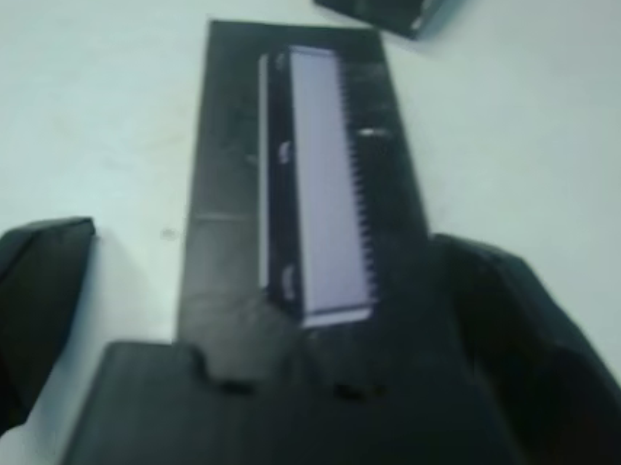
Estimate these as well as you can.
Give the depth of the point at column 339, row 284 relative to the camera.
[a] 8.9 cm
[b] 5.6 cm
[a] 8.9 cm
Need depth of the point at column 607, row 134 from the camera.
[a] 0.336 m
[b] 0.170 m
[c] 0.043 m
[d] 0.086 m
[b] 0.170 m
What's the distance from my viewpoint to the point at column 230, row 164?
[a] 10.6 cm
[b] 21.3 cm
[a] 10.6 cm
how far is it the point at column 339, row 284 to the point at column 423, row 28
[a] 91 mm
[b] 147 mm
[b] 147 mm
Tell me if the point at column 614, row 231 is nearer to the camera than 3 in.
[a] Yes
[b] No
[b] No
